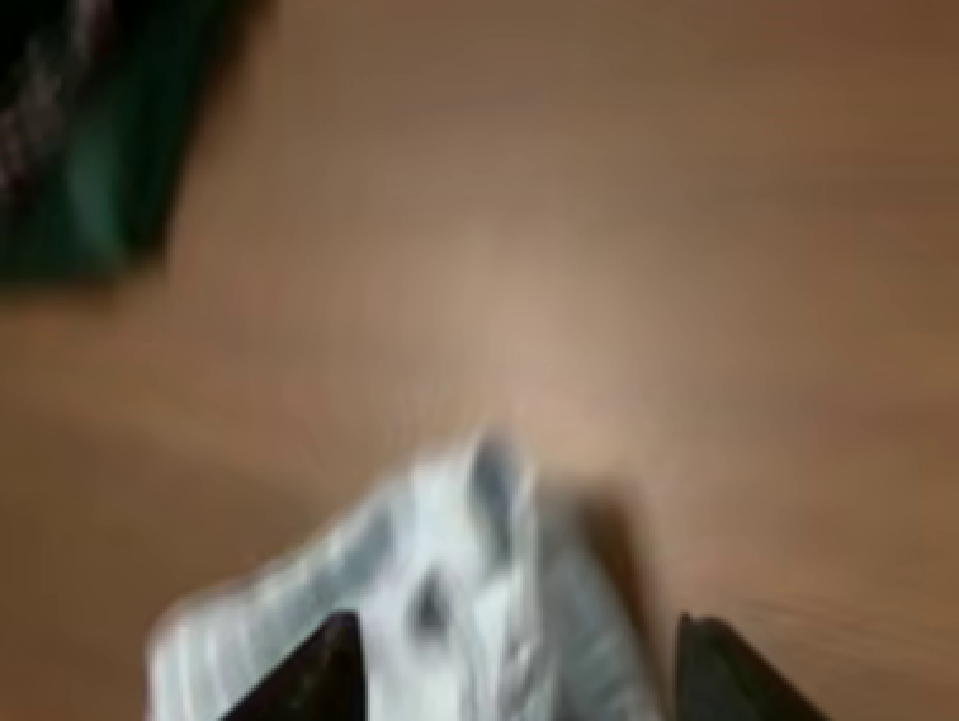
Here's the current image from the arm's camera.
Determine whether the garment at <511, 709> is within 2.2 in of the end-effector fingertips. No.
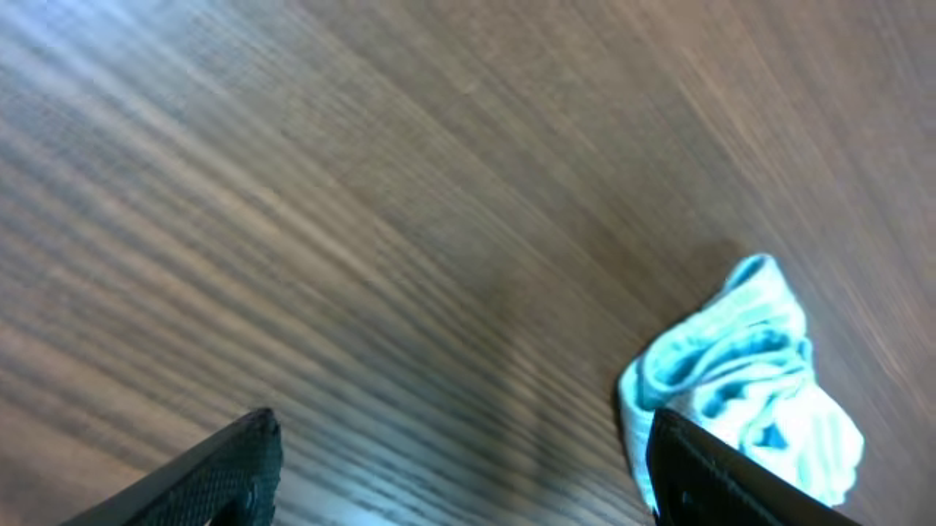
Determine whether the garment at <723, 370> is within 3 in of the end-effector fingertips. No.
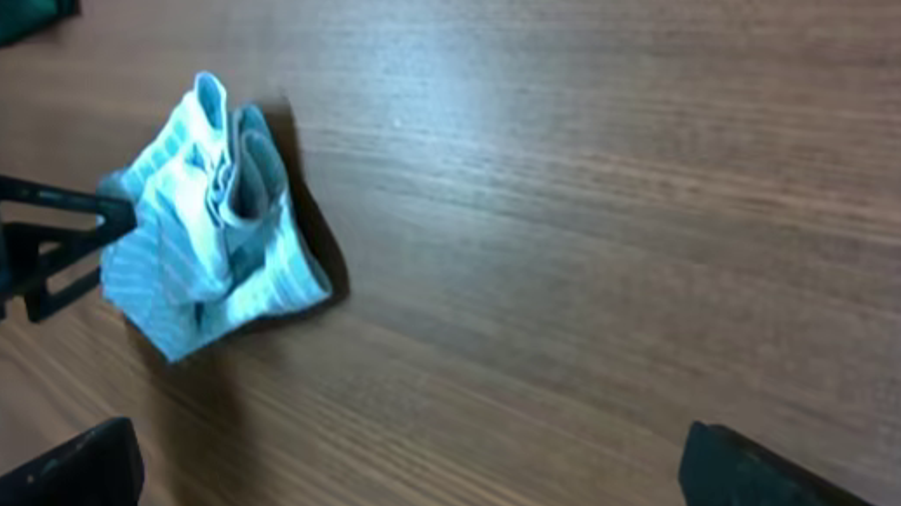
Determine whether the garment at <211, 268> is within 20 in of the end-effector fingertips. Yes.
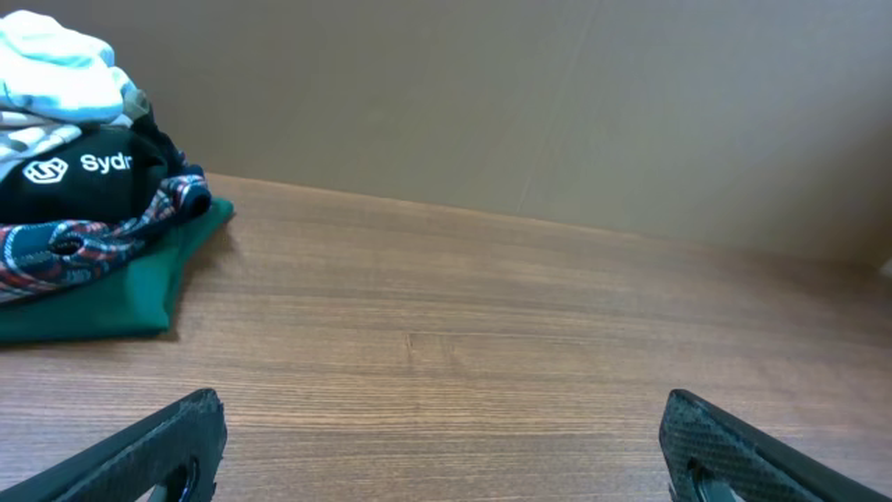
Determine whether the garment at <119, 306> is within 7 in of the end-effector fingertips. No.
